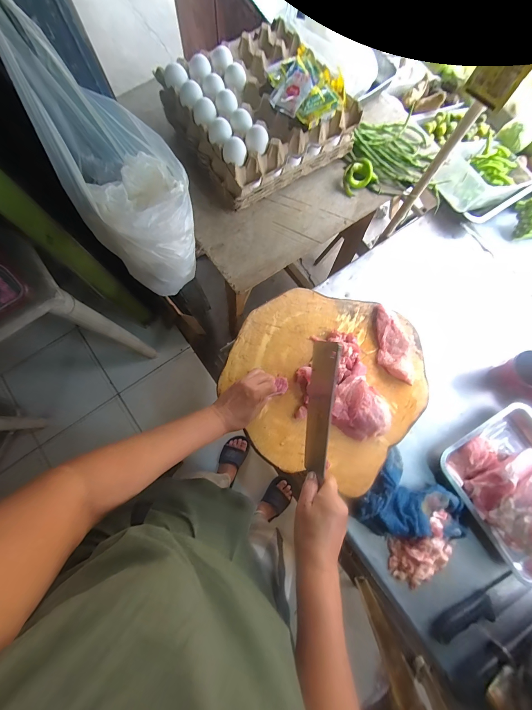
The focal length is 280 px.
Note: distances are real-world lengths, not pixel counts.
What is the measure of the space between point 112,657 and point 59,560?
14.0 cm

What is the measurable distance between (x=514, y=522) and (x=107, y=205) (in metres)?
0.93

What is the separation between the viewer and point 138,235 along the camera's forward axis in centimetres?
44.6

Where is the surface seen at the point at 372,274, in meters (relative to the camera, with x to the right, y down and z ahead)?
(0.294, -0.222, 0.769)

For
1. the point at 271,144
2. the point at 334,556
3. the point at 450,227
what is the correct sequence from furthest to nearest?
the point at 450,227 → the point at 271,144 → the point at 334,556

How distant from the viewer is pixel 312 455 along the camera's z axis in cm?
46.1

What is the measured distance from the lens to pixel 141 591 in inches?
7.56

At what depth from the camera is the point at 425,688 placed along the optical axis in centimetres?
103.5

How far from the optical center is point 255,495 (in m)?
1.22

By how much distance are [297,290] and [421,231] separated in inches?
17.88

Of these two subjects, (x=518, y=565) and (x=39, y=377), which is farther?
(x=39, y=377)

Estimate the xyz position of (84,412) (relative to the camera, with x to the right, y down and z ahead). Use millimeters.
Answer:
(-811, 259, 1243)

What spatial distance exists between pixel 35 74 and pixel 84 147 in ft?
0.34

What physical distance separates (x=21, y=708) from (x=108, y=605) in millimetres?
51

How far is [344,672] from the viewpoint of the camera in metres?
0.31

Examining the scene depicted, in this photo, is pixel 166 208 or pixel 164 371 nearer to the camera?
pixel 166 208

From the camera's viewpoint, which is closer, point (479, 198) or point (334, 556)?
point (334, 556)

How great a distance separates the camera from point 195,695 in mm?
163

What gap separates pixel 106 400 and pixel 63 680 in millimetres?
1289

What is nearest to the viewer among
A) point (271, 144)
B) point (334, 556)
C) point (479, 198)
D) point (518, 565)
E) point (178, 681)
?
point (178, 681)

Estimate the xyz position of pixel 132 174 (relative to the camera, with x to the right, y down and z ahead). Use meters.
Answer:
(-0.211, -0.285, 0.438)

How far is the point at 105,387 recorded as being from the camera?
1266 millimetres

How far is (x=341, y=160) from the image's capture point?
2.055 feet
